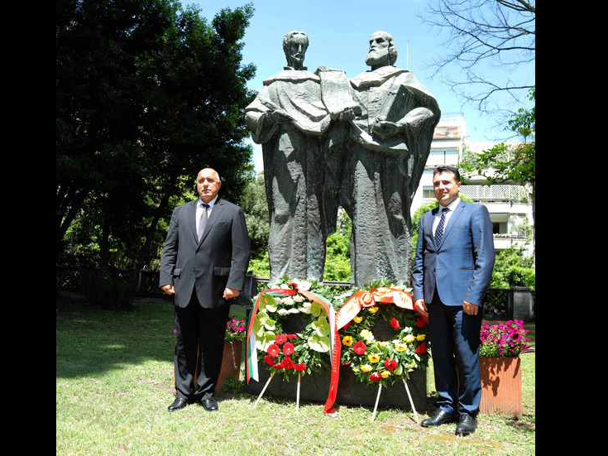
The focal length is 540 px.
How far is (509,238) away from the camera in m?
35.5

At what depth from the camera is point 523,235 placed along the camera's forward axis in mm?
33324

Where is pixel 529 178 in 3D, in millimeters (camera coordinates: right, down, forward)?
(4643, -1025, 11241)

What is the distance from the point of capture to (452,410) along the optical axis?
13.4 ft

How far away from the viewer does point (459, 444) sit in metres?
3.69

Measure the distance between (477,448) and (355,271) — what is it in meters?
1.98

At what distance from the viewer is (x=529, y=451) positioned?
3.60 meters

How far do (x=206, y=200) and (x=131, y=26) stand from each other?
9607mm

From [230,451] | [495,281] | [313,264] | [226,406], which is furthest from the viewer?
[495,281]

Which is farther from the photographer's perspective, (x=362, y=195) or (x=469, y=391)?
(x=362, y=195)

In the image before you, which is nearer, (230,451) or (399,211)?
(230,451)

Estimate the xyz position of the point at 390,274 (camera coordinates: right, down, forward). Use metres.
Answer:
(0.81, 0.43, 5.09)

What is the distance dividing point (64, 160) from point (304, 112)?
724 centimetres

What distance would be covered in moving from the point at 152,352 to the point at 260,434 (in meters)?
3.94

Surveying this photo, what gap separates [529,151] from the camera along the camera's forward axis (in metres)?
11.1

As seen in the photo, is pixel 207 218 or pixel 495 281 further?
pixel 495 281

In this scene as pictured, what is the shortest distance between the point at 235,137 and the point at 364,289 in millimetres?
8834

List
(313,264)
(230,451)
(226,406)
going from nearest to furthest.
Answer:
(230,451)
(226,406)
(313,264)

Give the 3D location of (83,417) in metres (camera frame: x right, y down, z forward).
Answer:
(-1.68, 1.44, 4.10)

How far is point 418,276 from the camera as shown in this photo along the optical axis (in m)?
4.33

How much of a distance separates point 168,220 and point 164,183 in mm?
2265

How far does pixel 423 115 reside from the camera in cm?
500

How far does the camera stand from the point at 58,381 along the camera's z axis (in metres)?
5.26
